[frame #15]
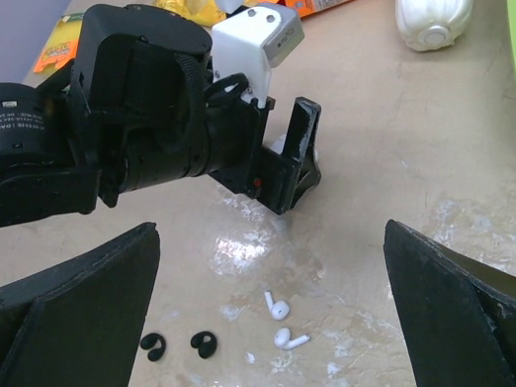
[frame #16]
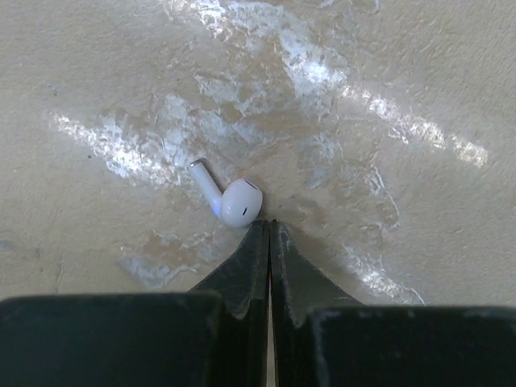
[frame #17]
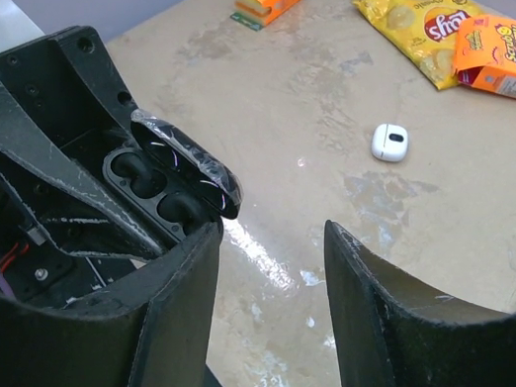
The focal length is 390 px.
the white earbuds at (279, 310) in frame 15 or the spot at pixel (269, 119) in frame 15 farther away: spot at pixel (269, 119) in frame 15
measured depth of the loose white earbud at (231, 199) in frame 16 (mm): 146
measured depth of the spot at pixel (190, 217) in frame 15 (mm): 453
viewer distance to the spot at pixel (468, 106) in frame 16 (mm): 137
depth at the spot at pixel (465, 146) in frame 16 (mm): 139
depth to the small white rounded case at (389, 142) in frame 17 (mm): 489
